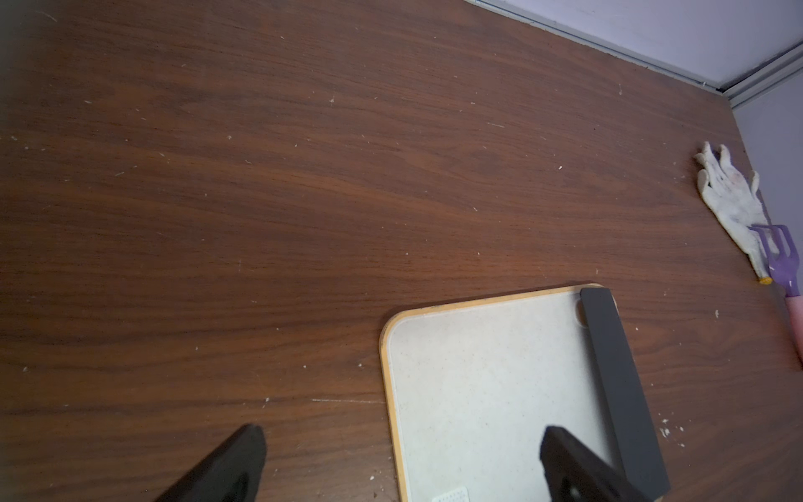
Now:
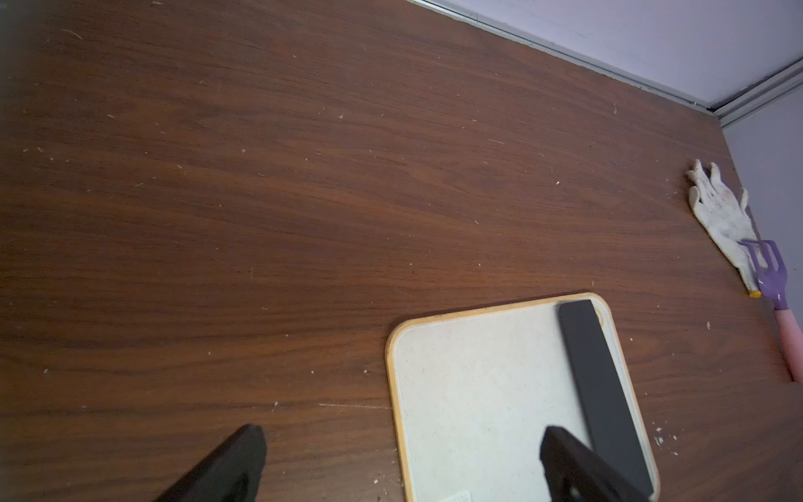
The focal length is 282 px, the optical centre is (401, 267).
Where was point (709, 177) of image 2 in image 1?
[718, 160]
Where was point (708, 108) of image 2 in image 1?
[717, 88]
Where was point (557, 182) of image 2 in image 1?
[560, 167]
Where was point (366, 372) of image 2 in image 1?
[361, 365]
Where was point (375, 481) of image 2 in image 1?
[371, 477]
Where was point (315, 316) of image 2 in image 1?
[307, 308]
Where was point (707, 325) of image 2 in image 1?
[715, 313]
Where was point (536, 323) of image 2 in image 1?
[537, 315]
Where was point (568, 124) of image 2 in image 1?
[571, 106]
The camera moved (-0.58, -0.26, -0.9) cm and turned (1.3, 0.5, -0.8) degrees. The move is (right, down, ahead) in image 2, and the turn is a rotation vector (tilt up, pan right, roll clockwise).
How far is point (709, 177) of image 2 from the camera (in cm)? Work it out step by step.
Match in image 1: (718, 160)
Lens distortion: small
With the camera's turn undone = (718, 160) rotated by (-1.3, -0.5, 0.8) degrees = (711, 173)
Shift in y = 173 - 177 = -4 px, too small to triangulate
Depth ≈ 44.5 cm
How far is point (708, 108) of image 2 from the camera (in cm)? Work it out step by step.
Match in image 1: (717, 88)
Lens distortion: small, but non-square pixels can throw off triangulation
Depth ≈ 53.3 cm
